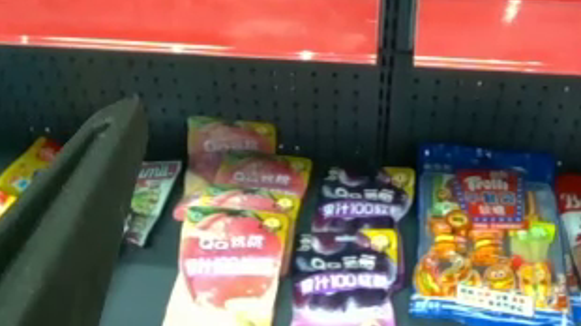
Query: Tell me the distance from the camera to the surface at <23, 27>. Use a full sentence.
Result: The z-distance from the camera to the surface at <23, 27> is 33.0 cm.
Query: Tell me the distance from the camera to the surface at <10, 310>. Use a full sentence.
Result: The z-distance from the camera to the surface at <10, 310> is 7.9 cm.
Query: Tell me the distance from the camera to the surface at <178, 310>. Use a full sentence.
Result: The z-distance from the camera to the surface at <178, 310> is 62.0 cm.
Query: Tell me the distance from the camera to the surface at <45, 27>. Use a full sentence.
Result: The z-distance from the camera to the surface at <45, 27> is 32.7 cm.
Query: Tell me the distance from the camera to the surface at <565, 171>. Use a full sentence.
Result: The z-distance from the camera to the surface at <565, 171> is 73.7 cm.
